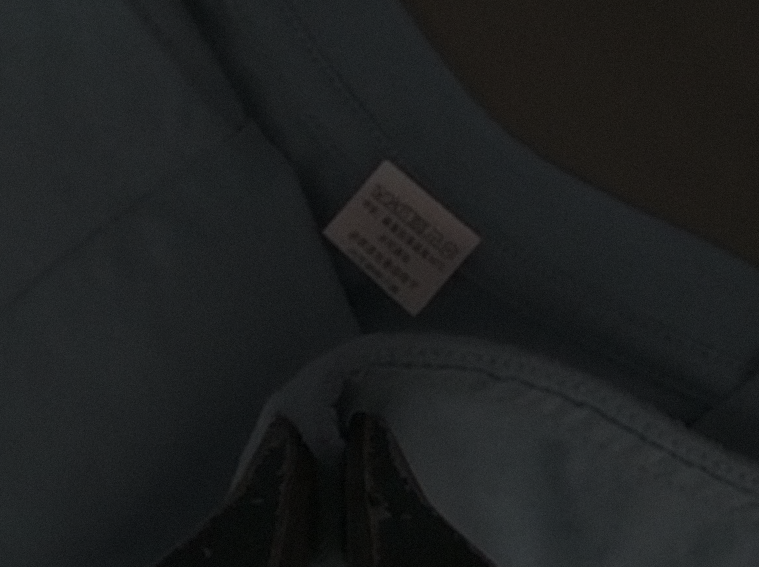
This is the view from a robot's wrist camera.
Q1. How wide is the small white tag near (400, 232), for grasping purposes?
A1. 1 inch

